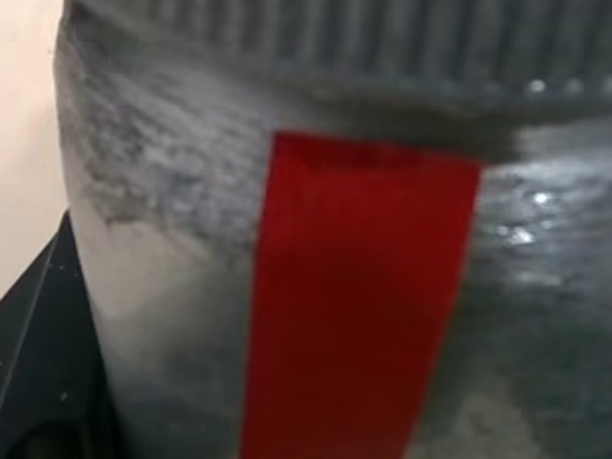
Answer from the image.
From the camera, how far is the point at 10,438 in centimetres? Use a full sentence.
The z-distance from the camera to the point at 10,438 is 5.8 cm.
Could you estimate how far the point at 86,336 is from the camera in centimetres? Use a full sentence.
The distance from the camera to the point at 86,336 comes out to 6.5 cm.
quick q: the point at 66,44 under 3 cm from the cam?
No
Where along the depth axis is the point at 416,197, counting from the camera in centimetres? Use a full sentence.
The point at 416,197 lies at roughly 5.4 cm from the camera.
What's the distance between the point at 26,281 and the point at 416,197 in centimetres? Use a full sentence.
In the real scene, the point at 26,281 and the point at 416,197 are separated by 3.8 cm, point to point.
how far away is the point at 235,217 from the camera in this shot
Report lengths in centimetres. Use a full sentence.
The point at 235,217 appears at a camera distance of 5.5 cm.
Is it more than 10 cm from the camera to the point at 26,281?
No
